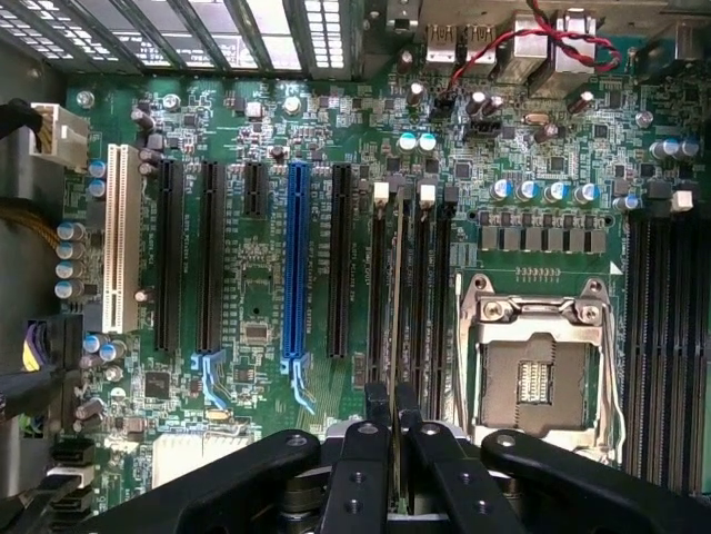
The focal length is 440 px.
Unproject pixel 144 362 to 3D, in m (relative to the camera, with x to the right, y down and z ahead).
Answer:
(-0.101, 0.044, 0.210)

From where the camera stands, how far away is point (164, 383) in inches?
8.26

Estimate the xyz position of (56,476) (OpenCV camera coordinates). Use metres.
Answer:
(-0.138, 0.095, 0.200)

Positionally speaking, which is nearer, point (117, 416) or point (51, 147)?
point (51, 147)

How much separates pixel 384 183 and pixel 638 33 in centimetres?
13.1

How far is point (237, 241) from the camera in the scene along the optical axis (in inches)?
8.28

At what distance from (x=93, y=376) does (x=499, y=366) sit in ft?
0.641

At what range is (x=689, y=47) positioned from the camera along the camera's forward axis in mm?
186

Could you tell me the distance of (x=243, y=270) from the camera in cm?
21.0

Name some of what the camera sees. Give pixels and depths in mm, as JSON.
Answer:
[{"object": "CPU socket", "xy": [533, 368], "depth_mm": 208}, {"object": "ram", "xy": [398, 302], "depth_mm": 204}]

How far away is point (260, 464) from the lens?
0.301 ft

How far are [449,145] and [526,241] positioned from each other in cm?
5.9

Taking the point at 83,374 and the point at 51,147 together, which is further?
the point at 83,374

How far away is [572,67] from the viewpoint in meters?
0.181

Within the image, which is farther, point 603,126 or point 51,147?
point 603,126

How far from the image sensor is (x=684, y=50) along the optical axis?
0.609ft

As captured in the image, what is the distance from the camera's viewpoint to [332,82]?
0.210 metres

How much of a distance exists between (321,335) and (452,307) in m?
0.064
